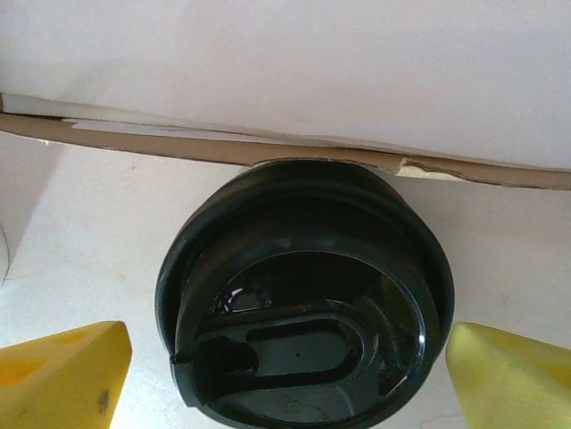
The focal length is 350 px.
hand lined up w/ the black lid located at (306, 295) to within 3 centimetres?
Yes
